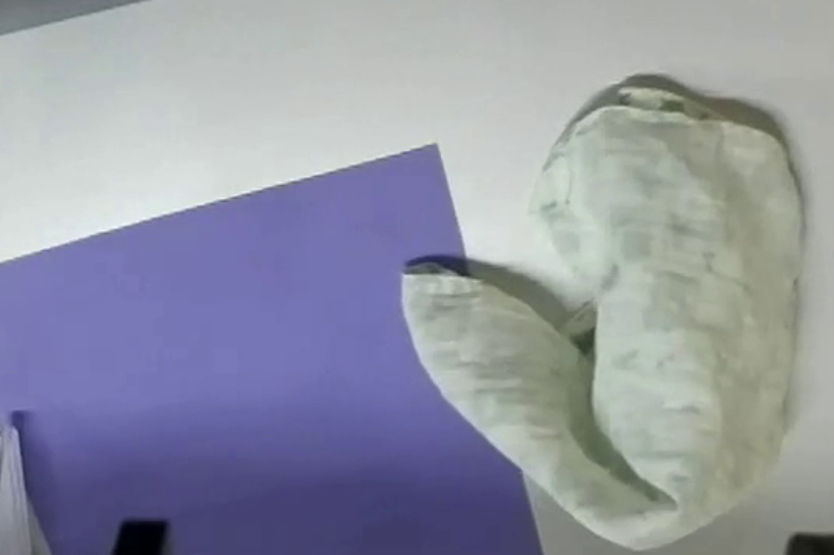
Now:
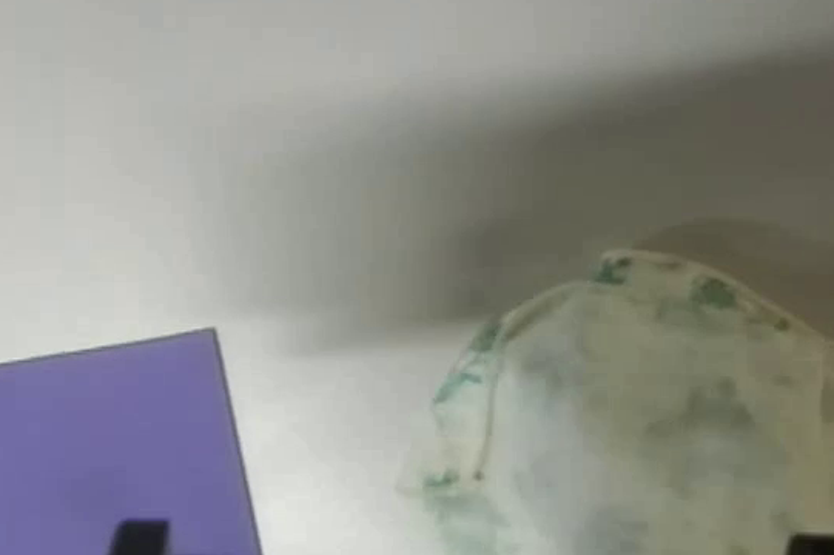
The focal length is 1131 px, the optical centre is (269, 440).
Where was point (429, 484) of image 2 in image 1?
[543, 208]
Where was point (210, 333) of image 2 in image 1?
[434, 146]
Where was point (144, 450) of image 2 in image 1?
[405, 206]
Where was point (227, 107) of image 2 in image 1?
[437, 36]
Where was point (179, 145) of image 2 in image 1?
[415, 57]
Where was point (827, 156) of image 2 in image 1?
[725, 30]
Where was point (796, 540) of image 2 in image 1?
on the gripper
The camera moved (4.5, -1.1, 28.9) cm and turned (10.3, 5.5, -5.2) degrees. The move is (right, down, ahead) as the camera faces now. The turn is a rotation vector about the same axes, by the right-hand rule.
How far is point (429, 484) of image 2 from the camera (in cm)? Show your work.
Same point in image 1: (543, 208)
Lens distortion: small
With the camera's turn undone = (543, 208) rotated by (-10.3, -5.5, 5.2) degrees = (436, 437)
Shift in y = 437 − 484 = -47 px
Pixels from centre = 437 − 440 = -3 px
Depth = (focal length × move down − pixels from centre × move ahead) / shift = (1131 × (-1.1) − (-3) × 28.9) / (-47) = (-1244.1 − (-86.7)) / (-47) = -1157.4 / (-47) = 24.6 cm
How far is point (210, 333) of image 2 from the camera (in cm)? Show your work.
Same point in image 1: (434, 146)
Lens distortion: small
With the camera's turn undone = (434, 146) rotated by (-10.3, -5.5, 5.2) degrees = (337, 368)
Shift in x = 337 − 210 = 127 px
Pixels from centre = 337 − 269 = 68 px
Depth = (focal length × move right − pixels from centre × move ahead) / shift = (1131 × 4.5 − 68 × 28.9) / 127 = (5089.5 − 1965.2) / 127 = 3124.3 / 127 = 24.6 cm
